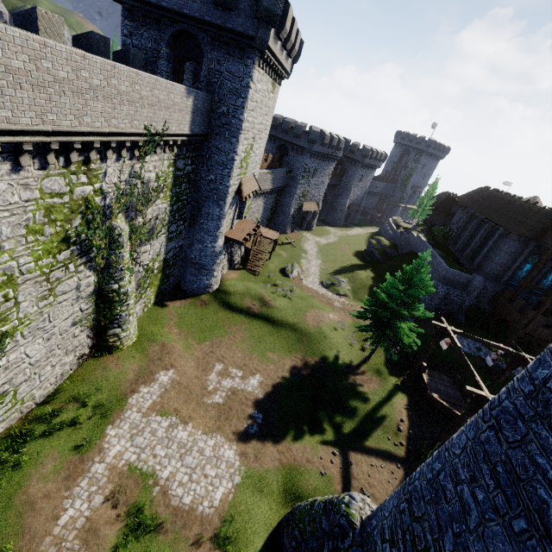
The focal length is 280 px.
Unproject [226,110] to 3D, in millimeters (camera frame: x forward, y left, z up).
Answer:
(20188, 3627, 12081)

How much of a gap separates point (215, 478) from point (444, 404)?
52.2ft

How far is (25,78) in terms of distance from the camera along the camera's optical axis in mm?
8273

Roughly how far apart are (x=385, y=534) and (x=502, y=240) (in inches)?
1389

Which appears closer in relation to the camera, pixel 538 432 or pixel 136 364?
pixel 538 432

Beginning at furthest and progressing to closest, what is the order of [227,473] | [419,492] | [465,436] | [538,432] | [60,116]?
[227,473], [60,116], [419,492], [465,436], [538,432]

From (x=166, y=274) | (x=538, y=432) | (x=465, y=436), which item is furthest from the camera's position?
(x=166, y=274)

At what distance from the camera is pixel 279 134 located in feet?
148

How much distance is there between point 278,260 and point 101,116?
28.9 m

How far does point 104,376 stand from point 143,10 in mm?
23609

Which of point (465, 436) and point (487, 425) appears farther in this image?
point (465, 436)

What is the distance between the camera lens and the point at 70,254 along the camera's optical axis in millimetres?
12945

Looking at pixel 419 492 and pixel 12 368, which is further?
pixel 12 368

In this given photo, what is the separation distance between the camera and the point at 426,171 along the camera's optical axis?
78250 mm

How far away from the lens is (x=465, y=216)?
4062 centimetres

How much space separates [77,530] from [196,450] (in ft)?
17.5

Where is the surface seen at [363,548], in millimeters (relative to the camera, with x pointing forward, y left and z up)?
(8930, -2832, -8832)

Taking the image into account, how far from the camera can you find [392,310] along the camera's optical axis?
22062mm

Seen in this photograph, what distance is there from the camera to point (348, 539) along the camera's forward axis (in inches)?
367

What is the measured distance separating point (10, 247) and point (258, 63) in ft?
60.7

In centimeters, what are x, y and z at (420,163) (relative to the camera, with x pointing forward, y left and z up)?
(7469, -3909, 3046)

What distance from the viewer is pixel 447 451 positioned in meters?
7.05

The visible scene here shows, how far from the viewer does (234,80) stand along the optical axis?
63.2ft
